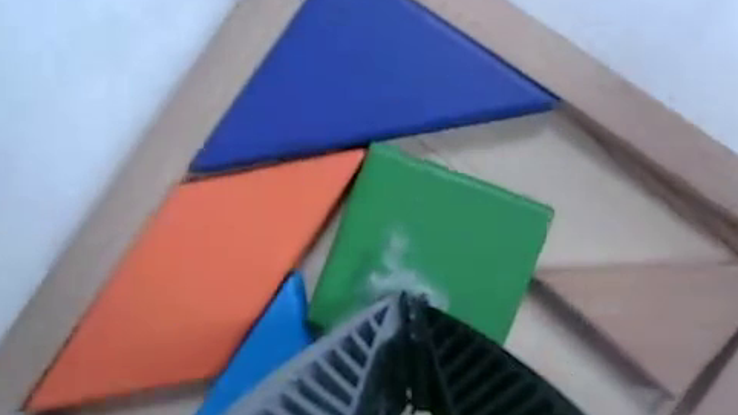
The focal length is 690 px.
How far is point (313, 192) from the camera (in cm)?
12.1
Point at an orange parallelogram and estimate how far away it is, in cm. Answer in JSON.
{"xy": [204, 276], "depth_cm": 12.1}
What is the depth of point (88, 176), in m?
0.122
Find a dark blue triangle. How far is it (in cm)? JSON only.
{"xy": [365, 69], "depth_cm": 12.1}
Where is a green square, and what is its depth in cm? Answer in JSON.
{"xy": [449, 236], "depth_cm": 12.0}
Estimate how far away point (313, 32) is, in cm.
12.1
